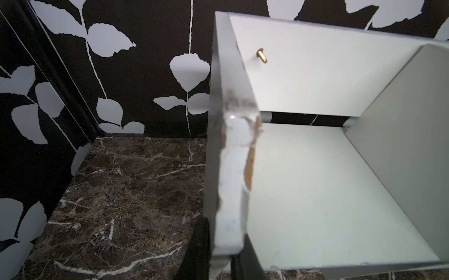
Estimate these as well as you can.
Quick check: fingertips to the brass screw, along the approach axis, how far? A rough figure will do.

Approx. 4 inches

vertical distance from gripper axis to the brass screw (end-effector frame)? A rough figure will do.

Up by 3 inches

